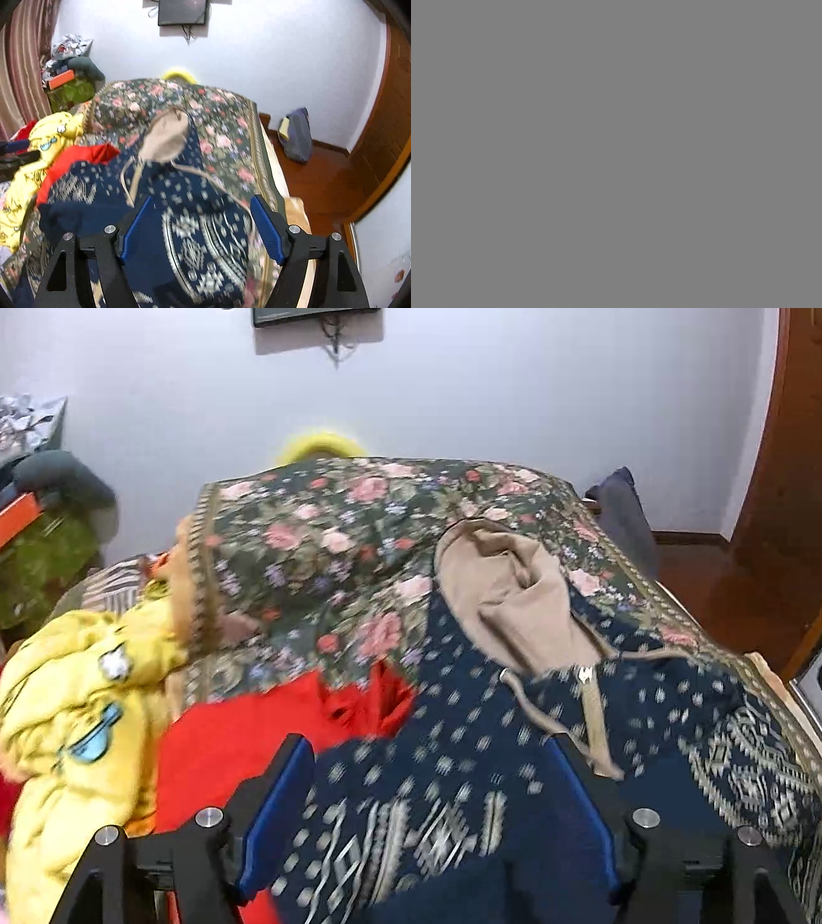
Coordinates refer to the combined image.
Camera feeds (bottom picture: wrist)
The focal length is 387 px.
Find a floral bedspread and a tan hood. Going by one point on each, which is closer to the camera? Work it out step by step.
Floral bedspread: pixel (327, 529), depth ≈ 49.6 cm
Tan hood: pixel (509, 599), depth ≈ 36.3 cm
Comparison: 36.3 < 49.6
Closer to the camera: tan hood
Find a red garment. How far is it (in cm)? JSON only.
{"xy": [251, 733], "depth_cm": 32.6}
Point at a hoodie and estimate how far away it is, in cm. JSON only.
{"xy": [464, 802], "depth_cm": 23.7}
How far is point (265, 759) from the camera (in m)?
0.306
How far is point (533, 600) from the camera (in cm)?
34.8
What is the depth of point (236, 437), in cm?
109.3
